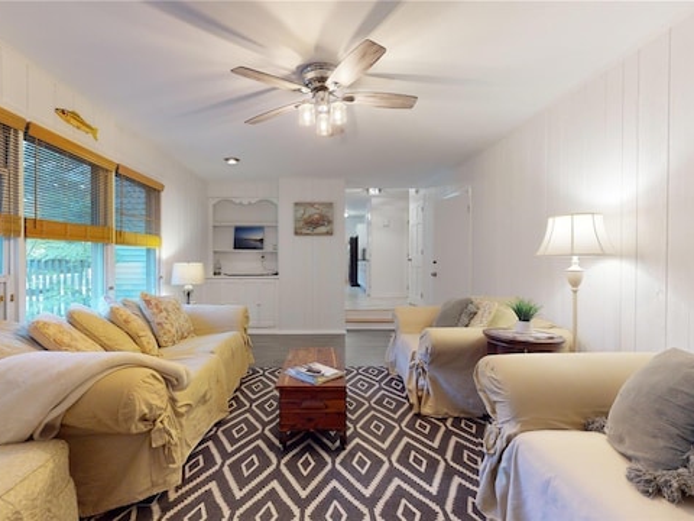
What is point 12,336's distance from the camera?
1722 millimetres

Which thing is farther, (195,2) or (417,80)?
(417,80)

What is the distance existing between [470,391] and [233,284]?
388 cm

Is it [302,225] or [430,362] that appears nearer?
[430,362]

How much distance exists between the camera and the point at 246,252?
5.85 metres

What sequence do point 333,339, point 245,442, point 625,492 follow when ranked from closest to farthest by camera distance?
point 625,492, point 245,442, point 333,339

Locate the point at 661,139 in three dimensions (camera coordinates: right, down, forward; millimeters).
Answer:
(1604, -620, 1975)

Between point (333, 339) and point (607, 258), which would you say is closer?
point (607, 258)

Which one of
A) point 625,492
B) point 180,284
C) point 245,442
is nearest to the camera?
point 625,492

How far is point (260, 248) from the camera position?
578 cm

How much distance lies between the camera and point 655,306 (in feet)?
6.61

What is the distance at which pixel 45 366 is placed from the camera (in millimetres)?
1368

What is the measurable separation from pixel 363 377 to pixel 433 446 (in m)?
1.29

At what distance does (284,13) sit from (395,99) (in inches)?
30.7

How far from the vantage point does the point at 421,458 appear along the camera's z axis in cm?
220

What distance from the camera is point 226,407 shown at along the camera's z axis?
2636 mm

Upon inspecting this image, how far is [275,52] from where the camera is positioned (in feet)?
6.57

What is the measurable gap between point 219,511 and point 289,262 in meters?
4.01

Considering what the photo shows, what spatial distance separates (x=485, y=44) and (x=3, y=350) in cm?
285

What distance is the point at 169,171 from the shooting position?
13.7 feet

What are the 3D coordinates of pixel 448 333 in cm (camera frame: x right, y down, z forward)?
(71, 52, 263)

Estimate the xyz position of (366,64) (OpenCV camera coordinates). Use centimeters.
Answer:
(9, -94, 176)

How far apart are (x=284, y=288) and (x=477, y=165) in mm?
3148
